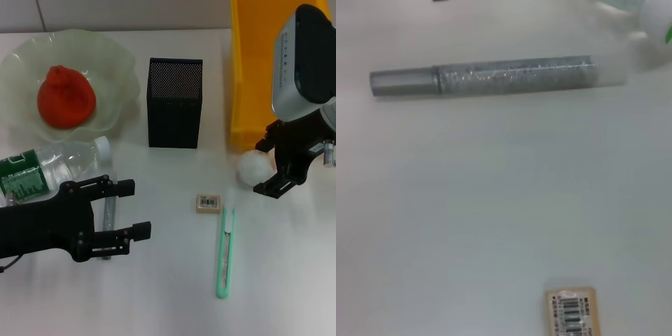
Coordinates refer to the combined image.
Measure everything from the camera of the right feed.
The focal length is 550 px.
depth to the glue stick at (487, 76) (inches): 11
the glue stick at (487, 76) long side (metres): 0.13
